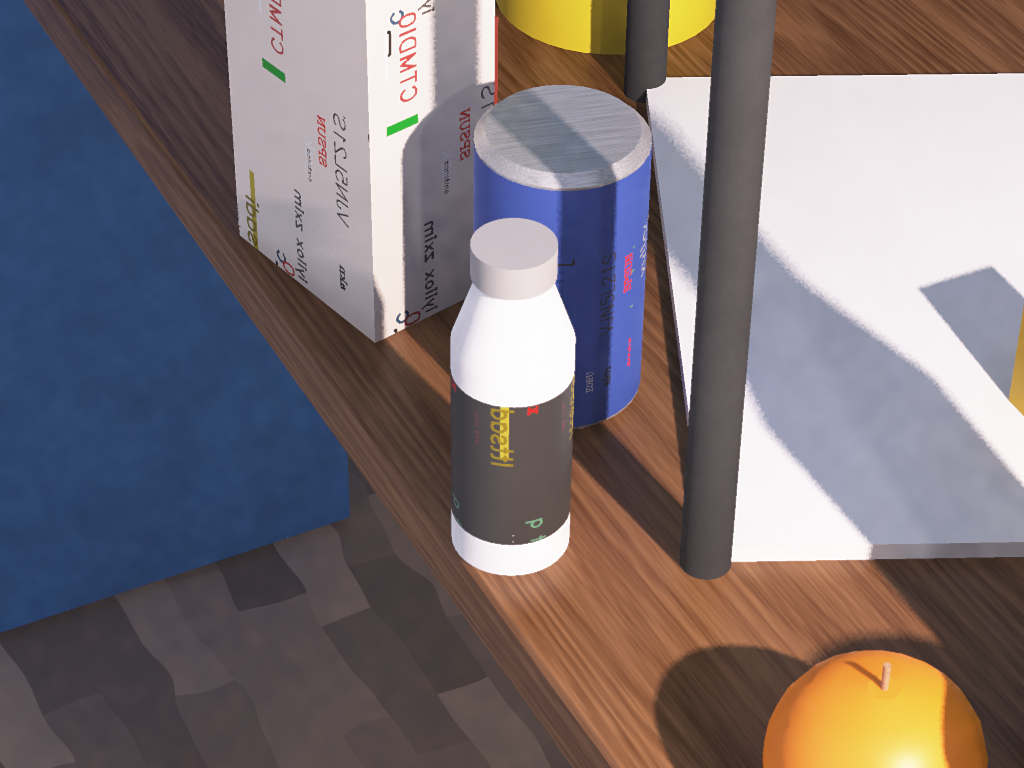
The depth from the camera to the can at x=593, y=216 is one thousand fifteen millimetres.
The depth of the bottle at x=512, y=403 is nine hundred sixty-eight millimetres.
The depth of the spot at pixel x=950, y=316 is one thousand one hundred twenty-nine millimetres.
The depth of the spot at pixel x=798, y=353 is one thousand one hundred ten millimetres.
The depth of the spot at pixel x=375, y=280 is one thousand one hundred four millimetres.
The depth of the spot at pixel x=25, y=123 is one thousand eight hundred ninety millimetres.
